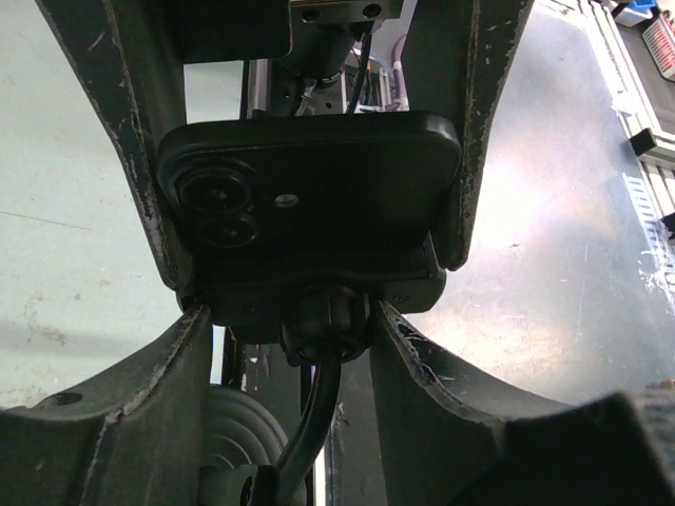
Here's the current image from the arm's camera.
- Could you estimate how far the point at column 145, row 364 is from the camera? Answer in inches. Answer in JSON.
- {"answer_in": 3.5}
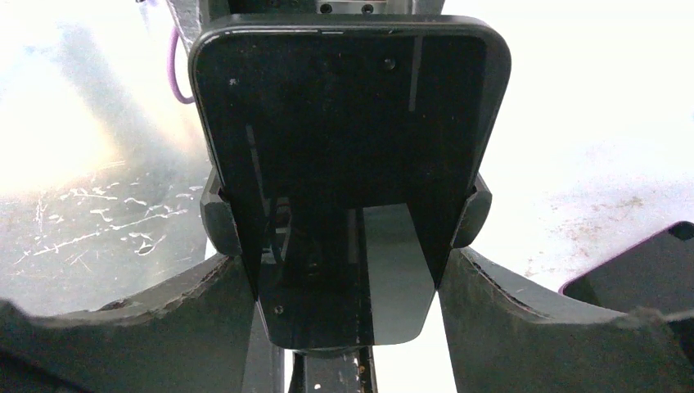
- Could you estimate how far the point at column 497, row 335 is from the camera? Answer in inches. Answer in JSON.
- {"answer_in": 3.3}
